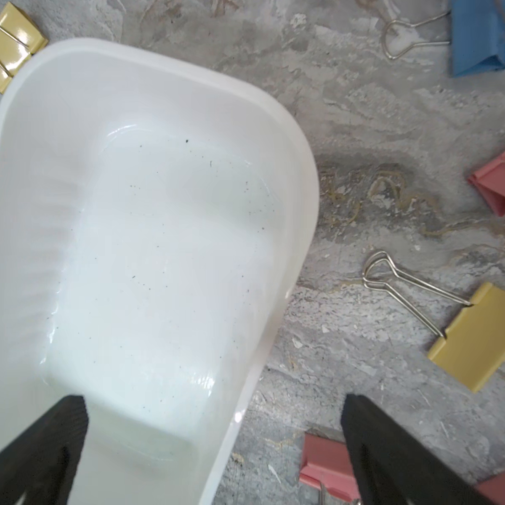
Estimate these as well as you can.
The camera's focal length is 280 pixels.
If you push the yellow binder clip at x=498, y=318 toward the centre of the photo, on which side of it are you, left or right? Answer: Right.
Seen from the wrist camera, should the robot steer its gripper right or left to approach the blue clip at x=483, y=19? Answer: Right.
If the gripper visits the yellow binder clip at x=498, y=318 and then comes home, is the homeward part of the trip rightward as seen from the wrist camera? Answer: No.
